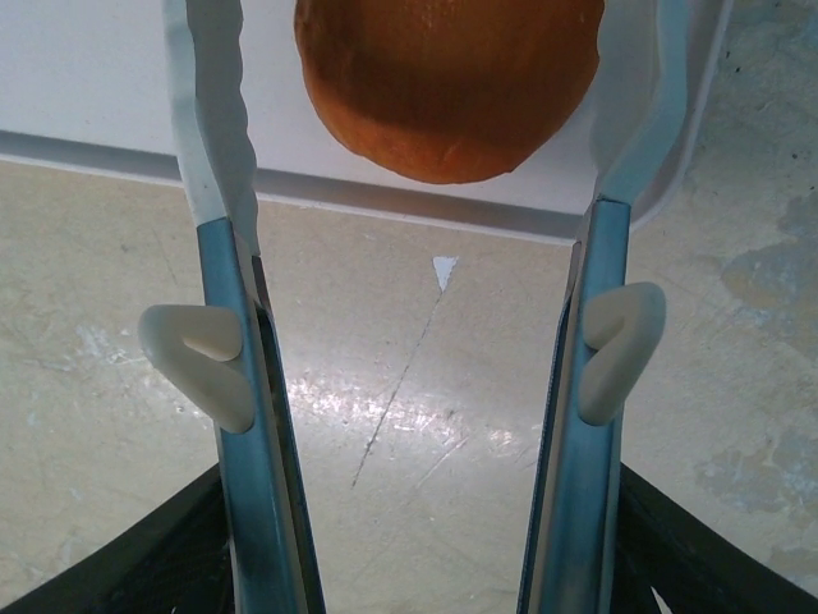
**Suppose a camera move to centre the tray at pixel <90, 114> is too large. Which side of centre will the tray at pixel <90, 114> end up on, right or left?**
right

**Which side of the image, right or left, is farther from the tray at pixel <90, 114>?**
right

